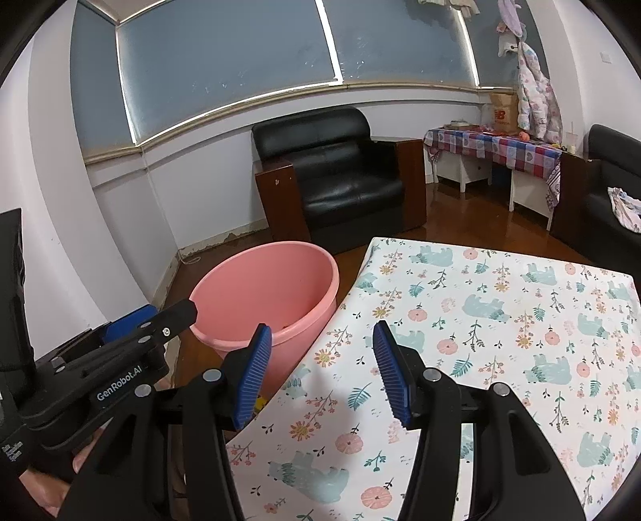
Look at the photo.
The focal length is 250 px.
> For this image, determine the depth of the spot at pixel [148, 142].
roughly 128.1 centimeters
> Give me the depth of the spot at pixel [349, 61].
roughly 141.1 centimeters
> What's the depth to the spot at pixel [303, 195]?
roughly 122.6 centimeters
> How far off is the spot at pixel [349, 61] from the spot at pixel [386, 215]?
roughly 130.1 centimeters
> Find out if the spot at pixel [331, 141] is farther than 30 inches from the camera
yes
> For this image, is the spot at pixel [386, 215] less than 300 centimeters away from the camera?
yes
